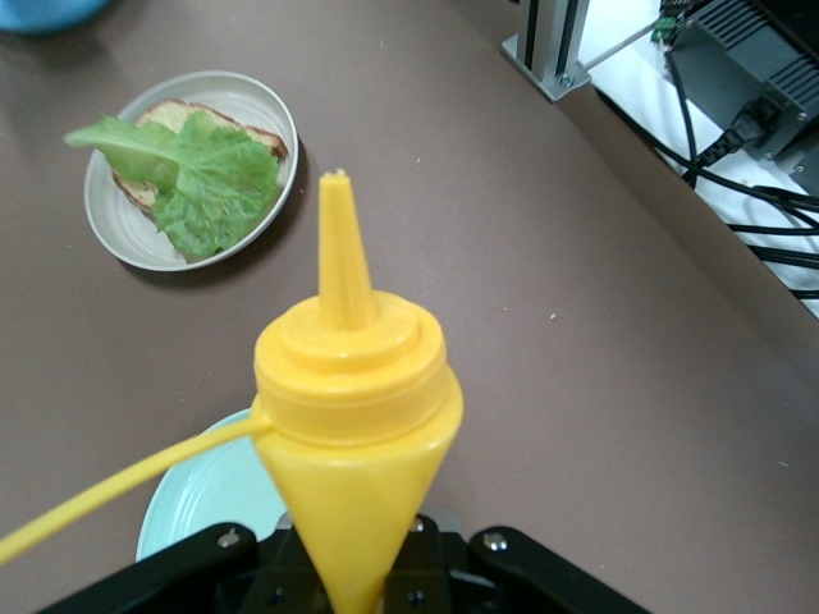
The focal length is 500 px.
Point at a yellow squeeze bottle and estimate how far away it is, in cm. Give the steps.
Pixel: (360, 399)
Endpoints: (255, 360), (453, 437)
Apparent size = √((453 - 255)² + (437 - 360)²) = 212 px
Actual size ≈ 4.5 cm
Depth = focal length · actual size / apparent size = 500 · 4.5 / 212 = 10.6 cm
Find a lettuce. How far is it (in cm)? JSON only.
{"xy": [211, 173], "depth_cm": 40.5}
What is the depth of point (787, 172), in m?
0.377
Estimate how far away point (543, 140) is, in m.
0.420
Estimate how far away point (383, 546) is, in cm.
10.9
